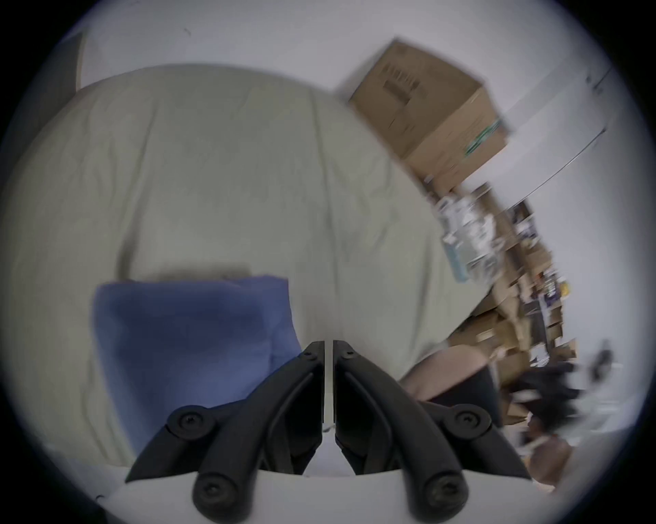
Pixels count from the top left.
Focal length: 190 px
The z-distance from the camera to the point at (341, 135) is 54.0 centimeters.
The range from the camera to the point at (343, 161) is 45.4 centimeters.
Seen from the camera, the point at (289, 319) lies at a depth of 20.7 centimeters.
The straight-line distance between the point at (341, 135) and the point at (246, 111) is 31.0 centimeters.
